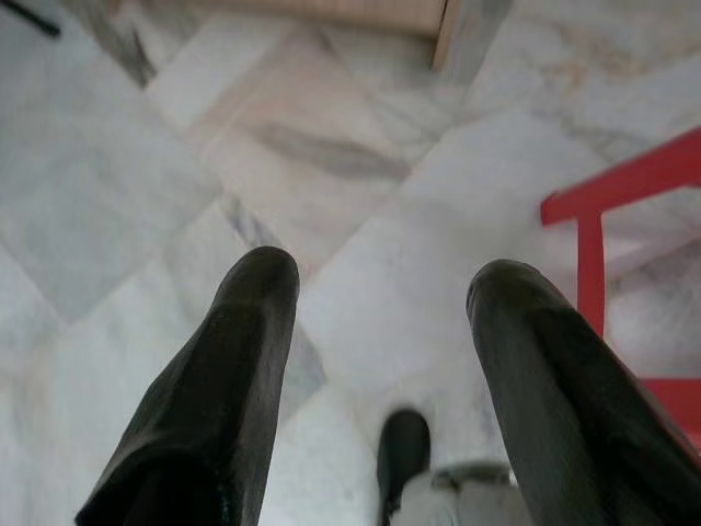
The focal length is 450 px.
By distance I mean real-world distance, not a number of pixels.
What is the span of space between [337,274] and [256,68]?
0.368 m

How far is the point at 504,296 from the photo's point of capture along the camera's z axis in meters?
0.087

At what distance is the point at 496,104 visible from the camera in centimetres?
70.0

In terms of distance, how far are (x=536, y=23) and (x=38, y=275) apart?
2.923 feet

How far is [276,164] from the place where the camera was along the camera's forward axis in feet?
2.263

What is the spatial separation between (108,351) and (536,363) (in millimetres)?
711

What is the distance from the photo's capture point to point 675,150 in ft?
1.351

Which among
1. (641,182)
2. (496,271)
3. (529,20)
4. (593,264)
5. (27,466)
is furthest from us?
(529,20)

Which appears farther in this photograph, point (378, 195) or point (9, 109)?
point (9, 109)

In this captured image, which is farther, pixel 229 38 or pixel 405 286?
pixel 229 38

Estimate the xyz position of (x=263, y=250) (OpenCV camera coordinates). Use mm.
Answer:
(-22, -3, 104)

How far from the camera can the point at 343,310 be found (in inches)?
25.53

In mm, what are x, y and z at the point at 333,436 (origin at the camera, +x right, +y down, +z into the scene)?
(-32, 242, 617)

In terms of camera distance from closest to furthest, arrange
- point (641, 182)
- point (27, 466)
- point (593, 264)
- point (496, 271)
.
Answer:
point (496, 271) → point (641, 182) → point (593, 264) → point (27, 466)

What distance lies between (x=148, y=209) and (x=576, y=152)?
67.0cm

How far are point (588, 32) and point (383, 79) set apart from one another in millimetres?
356

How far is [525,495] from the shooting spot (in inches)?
3.06

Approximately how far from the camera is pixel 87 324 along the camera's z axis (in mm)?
659

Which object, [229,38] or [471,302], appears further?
[229,38]

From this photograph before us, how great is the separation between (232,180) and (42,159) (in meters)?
0.347

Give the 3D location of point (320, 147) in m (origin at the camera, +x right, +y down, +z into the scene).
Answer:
(-0.056, -0.180, 0.693)

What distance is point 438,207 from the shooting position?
0.673m

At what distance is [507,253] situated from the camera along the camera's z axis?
2.156 ft
